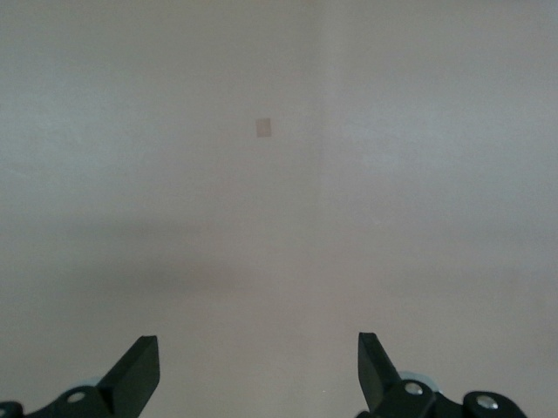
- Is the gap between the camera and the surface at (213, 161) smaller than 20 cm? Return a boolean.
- False
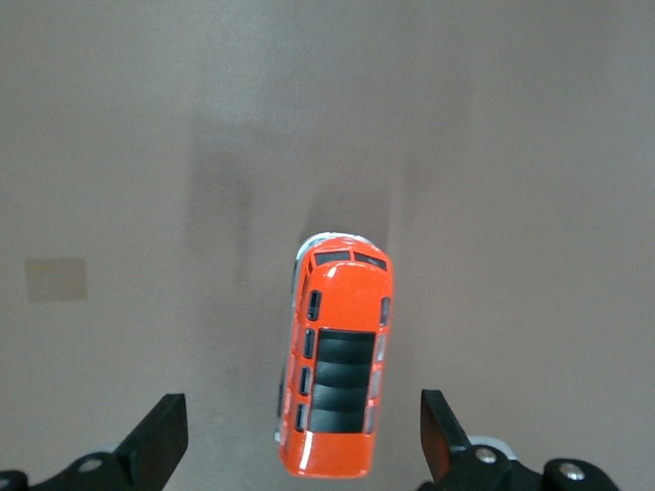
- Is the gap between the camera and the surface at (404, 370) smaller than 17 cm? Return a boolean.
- False
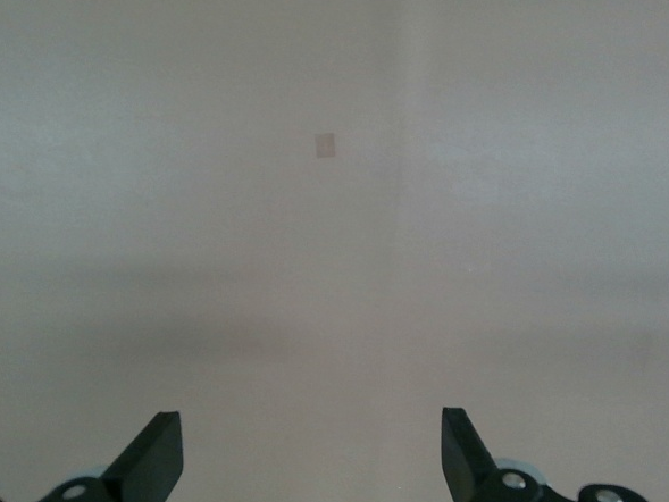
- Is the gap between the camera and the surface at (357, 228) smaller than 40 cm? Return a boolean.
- False
